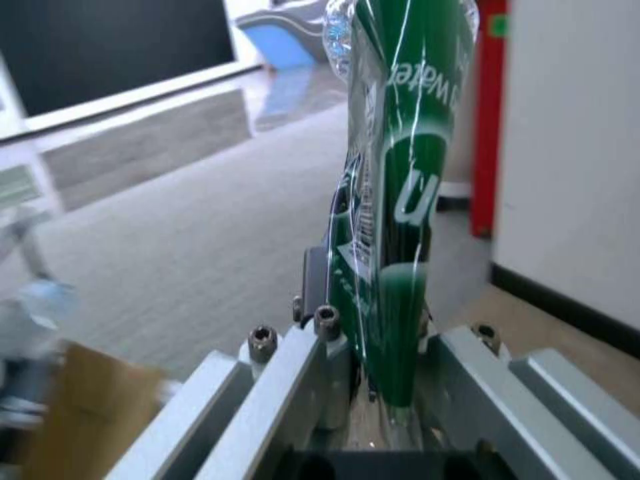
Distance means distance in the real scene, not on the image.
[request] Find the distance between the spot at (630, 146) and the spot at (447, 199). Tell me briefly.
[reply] The distance is about 28.2 inches.
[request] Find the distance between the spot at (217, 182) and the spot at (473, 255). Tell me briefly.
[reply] The distance is about 59.1 inches.
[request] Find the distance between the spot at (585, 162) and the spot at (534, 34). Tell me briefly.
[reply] The distance is about 8.6 inches.
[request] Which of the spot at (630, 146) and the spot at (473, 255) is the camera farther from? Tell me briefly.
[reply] It's the spot at (473, 255).
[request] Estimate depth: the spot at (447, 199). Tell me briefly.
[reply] Close to 50.7 inches.
